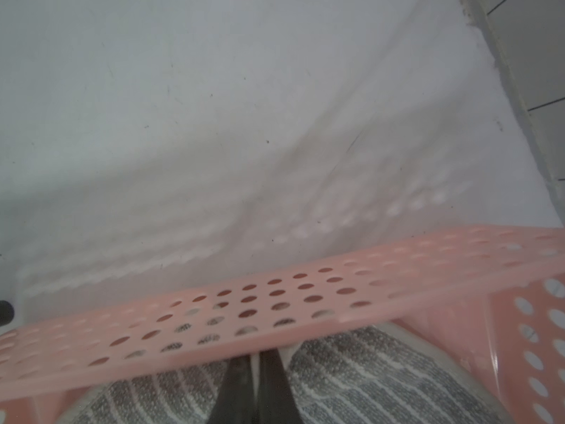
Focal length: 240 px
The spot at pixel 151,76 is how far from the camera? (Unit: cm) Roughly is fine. Looks like 14 centimetres.
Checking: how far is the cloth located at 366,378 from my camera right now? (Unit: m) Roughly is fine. The depth is 0.14 metres.
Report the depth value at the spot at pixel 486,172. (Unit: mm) About 168 millimetres.
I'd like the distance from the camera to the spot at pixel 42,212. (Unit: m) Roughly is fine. The camera is 0.14 metres from the spot at pixel 42,212.
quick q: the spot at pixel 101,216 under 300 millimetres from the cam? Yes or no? yes
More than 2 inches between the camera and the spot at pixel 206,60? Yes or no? yes
